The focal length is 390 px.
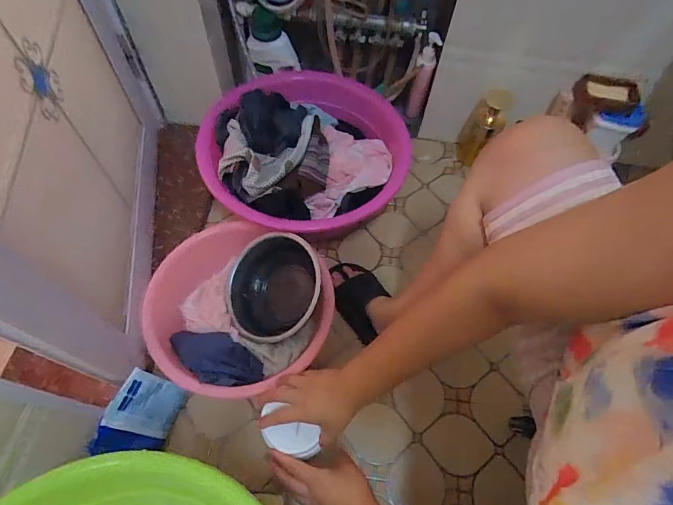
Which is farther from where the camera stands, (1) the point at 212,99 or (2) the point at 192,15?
(1) the point at 212,99

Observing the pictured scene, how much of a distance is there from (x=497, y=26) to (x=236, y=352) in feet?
2.67

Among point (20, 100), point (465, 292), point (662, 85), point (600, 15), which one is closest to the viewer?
point (465, 292)

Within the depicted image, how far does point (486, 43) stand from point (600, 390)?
0.76 meters

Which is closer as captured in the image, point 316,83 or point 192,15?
point 192,15

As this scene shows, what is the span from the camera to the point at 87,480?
13.49 inches

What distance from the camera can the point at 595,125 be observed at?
83.8 centimetres

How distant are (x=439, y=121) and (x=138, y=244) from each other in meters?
0.76

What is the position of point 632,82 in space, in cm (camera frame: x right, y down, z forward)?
(62.9, -36.2, 81.8)

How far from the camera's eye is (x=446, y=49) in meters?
0.81

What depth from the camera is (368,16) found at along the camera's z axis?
0.85m

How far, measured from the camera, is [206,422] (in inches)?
26.64

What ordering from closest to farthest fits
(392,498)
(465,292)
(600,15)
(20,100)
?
(465,292), (20,100), (392,498), (600,15)

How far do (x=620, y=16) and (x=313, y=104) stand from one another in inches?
24.89

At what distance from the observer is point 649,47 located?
0.77 meters

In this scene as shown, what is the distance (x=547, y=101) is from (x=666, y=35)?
8.78 inches

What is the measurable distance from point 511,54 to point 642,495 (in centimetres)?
85.0

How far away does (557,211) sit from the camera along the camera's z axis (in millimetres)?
433

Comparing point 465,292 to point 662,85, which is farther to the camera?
point 662,85

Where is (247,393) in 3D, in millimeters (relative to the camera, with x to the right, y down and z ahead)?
(-143, 227, 622)

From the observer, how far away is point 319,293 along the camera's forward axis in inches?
28.40

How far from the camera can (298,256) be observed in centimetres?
82.3

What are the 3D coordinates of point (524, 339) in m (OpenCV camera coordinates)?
(0.238, 0.111, 0.488)
